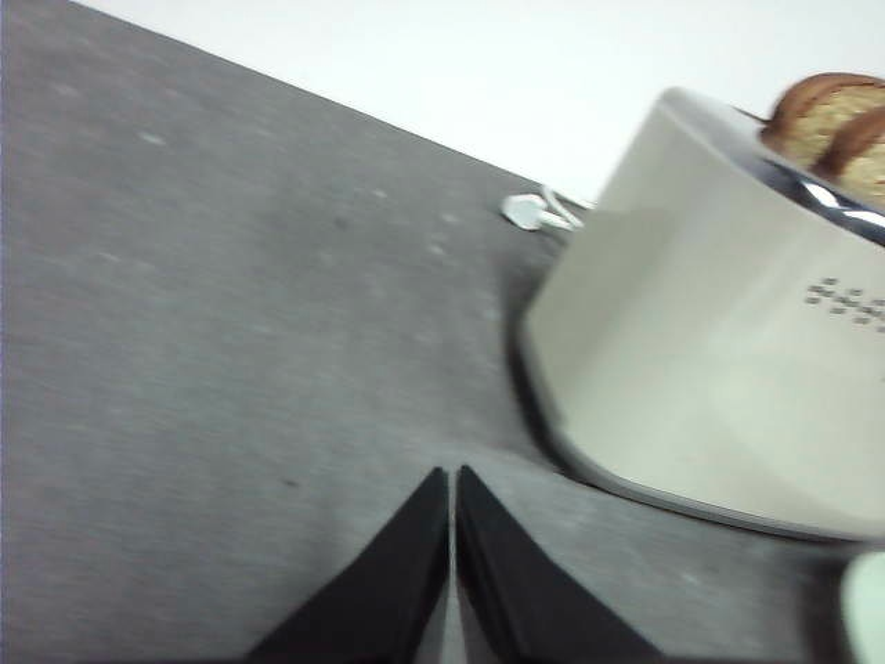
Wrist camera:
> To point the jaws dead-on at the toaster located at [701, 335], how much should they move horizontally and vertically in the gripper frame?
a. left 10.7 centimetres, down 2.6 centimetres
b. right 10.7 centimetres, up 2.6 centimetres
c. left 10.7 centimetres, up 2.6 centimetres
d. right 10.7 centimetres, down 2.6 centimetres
d. right 10.7 centimetres, down 2.6 centimetres
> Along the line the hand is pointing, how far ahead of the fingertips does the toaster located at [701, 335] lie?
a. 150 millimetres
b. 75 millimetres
a. 150 millimetres
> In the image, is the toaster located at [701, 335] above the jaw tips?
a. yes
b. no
a. yes
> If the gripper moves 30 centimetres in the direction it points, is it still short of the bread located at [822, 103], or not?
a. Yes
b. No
b. No
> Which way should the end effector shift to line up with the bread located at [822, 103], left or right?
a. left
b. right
b. right
